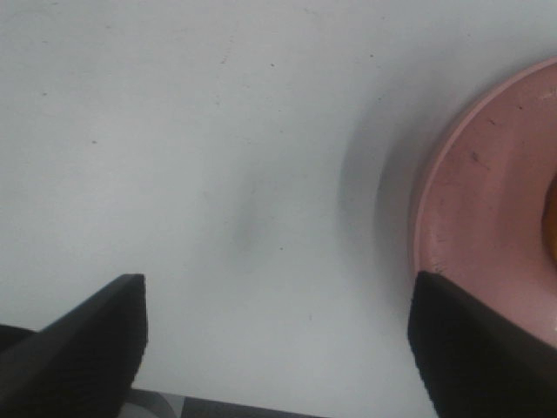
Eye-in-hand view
**Question:** Which one is closer to the lens, the surface at (69, 300) or the surface at (453, 402), in this image?
Options: the surface at (69, 300) | the surface at (453, 402)
**Answer:** the surface at (453, 402)

**Question:** By how much does the camera's distance to the surface at (418, 145) exceed its distance to the surface at (480, 361)?
Options: 16.5 centimetres | 31.7 centimetres
**Answer:** 16.5 centimetres

**Question:** So how far away from us is the surface at (97, 192) in this picture?
Options: 23.4 centimetres | 34.8 centimetres
**Answer:** 23.4 centimetres

**Question:** Need depth of the surface at (225, 59) from the camera.
Options: 49.9 centimetres | 23.5 centimetres | 16.1 centimetres | 34.2 centimetres
**Answer:** 23.5 centimetres

**Question:** is the camera less than 16 centimetres away from the surface at (114, 174)
Options: No | Yes
**Answer:** No

**Question:** How far is it from the surface at (114, 174) over to the surface at (225, 59)?
Options: 8.6 centimetres | 17.6 centimetres
**Answer:** 8.6 centimetres

